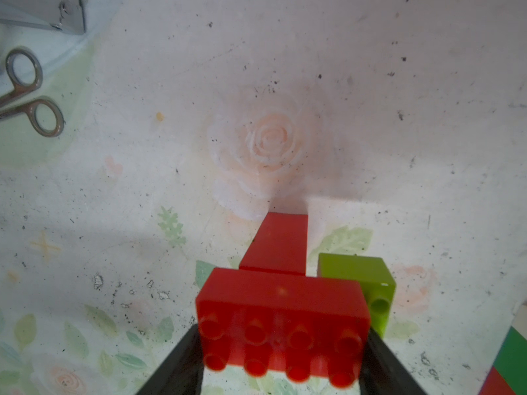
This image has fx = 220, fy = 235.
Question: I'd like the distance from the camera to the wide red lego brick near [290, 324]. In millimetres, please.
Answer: around 80 millimetres

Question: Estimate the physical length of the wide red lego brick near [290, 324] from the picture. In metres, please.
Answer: around 0.061 metres

